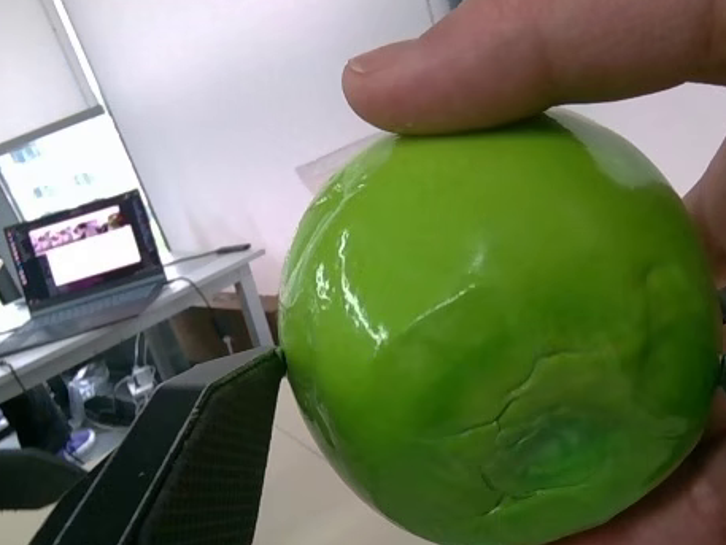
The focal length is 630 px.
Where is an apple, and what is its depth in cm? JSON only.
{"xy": [505, 329], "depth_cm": 8.1}
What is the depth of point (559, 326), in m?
0.08
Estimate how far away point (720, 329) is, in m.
0.10
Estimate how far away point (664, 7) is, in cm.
8.0
